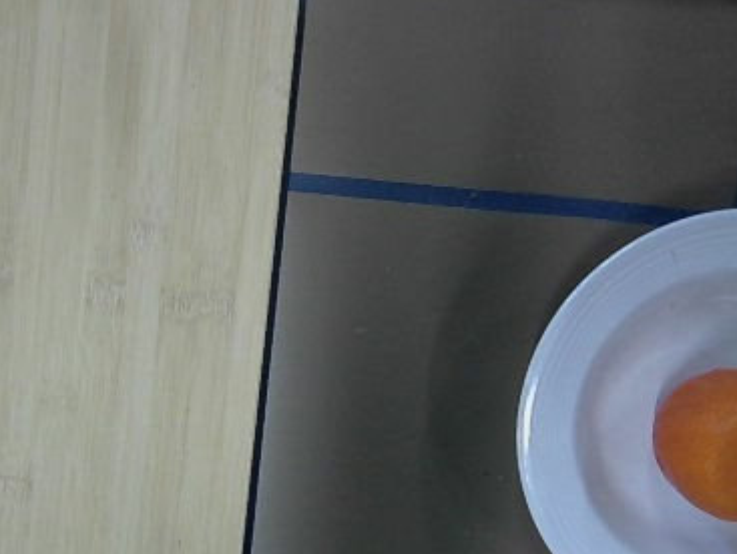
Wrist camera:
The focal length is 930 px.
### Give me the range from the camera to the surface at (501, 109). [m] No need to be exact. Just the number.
0.49

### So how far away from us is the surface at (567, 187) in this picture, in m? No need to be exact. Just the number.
0.49

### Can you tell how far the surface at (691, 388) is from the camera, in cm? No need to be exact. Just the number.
47

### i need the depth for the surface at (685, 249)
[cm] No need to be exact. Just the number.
47

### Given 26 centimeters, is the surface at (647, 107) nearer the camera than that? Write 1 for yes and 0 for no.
0

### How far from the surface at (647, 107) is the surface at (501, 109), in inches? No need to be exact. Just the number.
3

